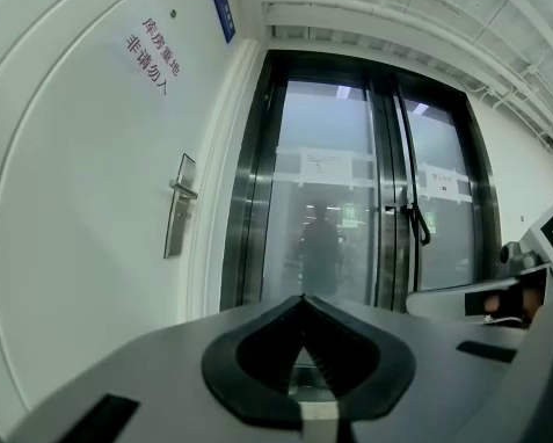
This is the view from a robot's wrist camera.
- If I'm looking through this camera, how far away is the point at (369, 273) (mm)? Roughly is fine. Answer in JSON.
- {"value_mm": 902}
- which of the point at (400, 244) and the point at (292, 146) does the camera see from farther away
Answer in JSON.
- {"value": "point at (292, 146)"}
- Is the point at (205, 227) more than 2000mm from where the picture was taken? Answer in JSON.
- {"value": false}
